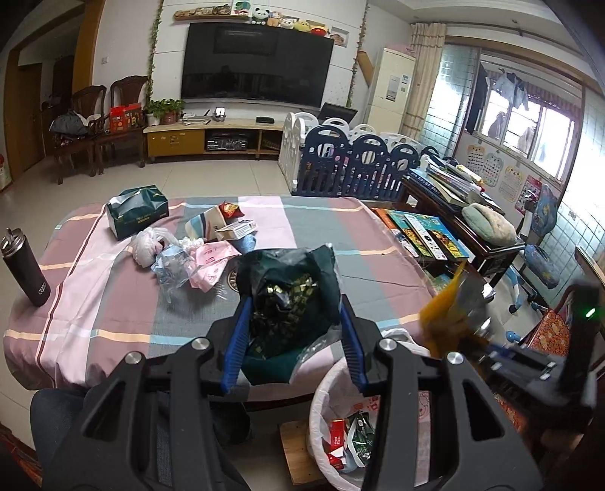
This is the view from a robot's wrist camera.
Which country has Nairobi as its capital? Kenya
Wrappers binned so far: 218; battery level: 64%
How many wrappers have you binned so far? 218 wrappers
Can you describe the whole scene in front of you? You are in a living room, at a table covered with a striped cloth that has wrappers, plastic bags and a dark bottle on it. Black grippers are holding a dark green wrapper near a bin with some rubbish in it. Further back are a wall-mounted TV, a low cabinet, wooden chairs and a blue and white play fence.
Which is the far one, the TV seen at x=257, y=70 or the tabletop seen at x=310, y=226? TV
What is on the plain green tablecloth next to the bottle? The tablecloth isn't plain green; it has wide stripes in pink, grey and other colours.
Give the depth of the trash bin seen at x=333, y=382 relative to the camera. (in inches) 11.4
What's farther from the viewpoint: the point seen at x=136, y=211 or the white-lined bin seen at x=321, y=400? point seen at x=136, y=211
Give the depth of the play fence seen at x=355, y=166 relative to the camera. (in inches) 70.2
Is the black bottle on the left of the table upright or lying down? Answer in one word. Upright
